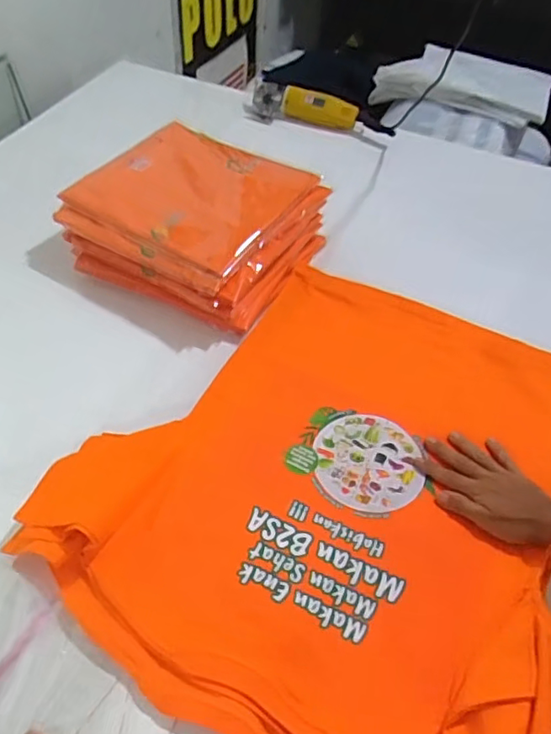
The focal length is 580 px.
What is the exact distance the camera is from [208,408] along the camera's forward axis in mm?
782

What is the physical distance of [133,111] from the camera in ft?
4.48

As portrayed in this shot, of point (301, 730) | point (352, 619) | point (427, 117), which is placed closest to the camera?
point (301, 730)

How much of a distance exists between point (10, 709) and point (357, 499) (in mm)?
434

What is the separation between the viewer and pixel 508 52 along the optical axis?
154.9 centimetres

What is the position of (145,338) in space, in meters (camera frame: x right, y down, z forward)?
(-0.208, -0.045, 0.924)

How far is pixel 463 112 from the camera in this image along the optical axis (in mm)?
1352

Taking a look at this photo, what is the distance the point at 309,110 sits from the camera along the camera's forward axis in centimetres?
134.9

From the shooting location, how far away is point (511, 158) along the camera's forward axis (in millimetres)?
1408

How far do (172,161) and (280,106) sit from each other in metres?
0.47

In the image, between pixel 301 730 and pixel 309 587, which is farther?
pixel 309 587

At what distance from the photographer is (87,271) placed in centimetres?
100.2

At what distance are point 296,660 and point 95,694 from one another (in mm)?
206

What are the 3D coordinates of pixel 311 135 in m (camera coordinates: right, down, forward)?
(0.085, -0.543, 1.369)

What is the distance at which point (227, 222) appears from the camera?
3.201ft

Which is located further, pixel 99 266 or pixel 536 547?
pixel 99 266

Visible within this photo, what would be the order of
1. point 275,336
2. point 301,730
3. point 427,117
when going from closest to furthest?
point 301,730 → point 275,336 → point 427,117

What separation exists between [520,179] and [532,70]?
0.29 m

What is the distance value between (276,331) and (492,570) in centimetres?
44.2

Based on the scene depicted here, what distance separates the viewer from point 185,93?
4.604 ft

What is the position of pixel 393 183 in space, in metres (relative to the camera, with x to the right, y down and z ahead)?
(0.292, -0.453, 1.440)

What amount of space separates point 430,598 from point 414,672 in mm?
83

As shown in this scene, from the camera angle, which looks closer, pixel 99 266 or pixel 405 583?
pixel 405 583
